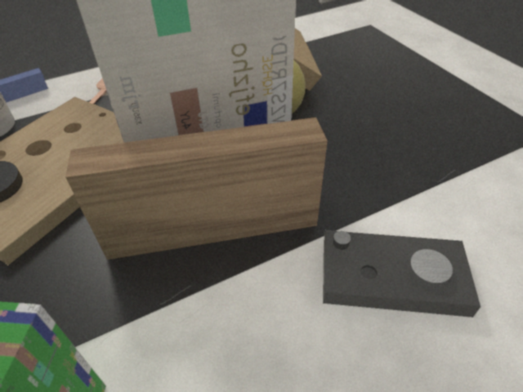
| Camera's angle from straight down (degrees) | 44 |
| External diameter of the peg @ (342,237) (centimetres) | 1.2 |
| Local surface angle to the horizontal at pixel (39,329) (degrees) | 90 |
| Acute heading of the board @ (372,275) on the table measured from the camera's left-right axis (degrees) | 7 |
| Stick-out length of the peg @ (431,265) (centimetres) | 0.8 |
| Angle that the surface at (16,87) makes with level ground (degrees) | 90 |
